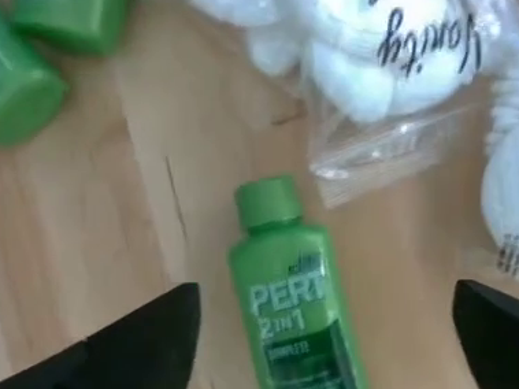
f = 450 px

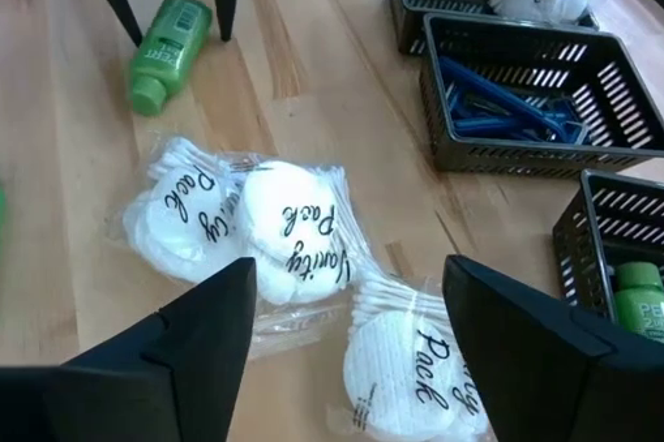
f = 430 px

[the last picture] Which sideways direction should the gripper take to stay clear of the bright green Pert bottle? Left.
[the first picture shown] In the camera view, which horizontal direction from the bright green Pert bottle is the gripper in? Right.
